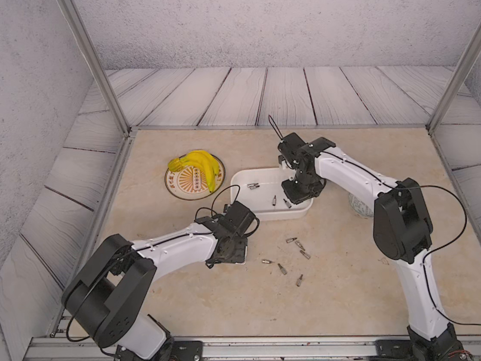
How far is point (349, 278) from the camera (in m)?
0.868
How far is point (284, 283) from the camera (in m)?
0.862
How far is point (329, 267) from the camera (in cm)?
89.0
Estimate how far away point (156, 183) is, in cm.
107.0
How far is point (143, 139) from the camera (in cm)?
122.5
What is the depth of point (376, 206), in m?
0.571
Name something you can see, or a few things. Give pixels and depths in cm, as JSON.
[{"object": "patterned round plate", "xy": [189, 183], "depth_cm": 106.4}, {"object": "chrome bit upper pair", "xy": [306, 255], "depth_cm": 90.3}, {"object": "yellow banana bunch", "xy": [209, 166], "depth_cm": 103.3}]
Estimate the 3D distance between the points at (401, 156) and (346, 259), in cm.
44.9
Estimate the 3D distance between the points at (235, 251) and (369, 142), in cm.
67.0
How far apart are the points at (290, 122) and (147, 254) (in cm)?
86.3
